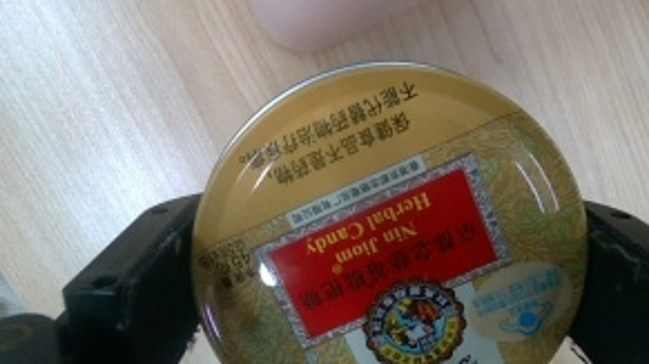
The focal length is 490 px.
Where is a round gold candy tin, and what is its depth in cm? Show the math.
Pixel: (389, 255)
Edge pixels: (195, 253), (585, 253)
Apparent span = 585 - 195 = 390 px
Real span ≈ 6.8 cm
Distance from the camera = focal length × real span / apparent span = 490 × 6.8 / 390 = 8.5 cm
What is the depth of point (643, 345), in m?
0.074
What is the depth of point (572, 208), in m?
0.083
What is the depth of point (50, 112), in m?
0.214
